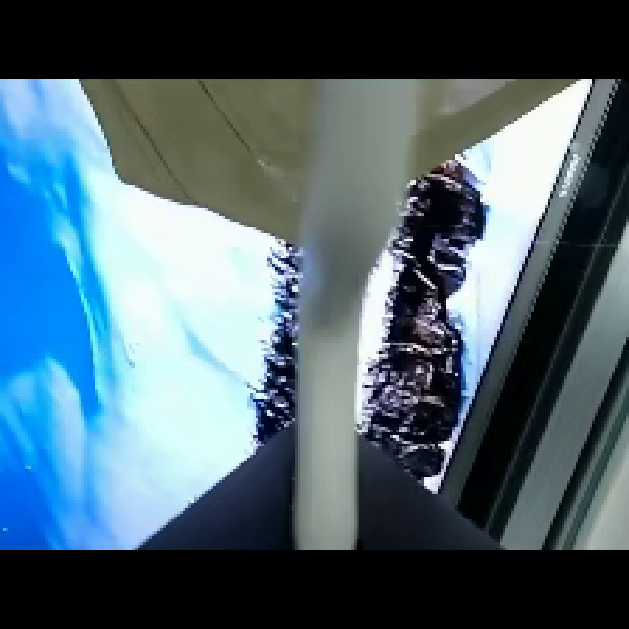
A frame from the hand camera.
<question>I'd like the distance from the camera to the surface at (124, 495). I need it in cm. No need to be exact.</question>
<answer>34 centimetres</answer>
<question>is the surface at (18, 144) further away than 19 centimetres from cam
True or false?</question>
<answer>True</answer>
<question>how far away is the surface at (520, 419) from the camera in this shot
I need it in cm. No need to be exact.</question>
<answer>34 centimetres</answer>
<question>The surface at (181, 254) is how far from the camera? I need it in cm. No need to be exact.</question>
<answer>33 centimetres</answer>
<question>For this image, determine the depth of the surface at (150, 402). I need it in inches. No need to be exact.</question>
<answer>13 inches</answer>
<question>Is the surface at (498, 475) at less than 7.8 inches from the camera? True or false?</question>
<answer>False</answer>
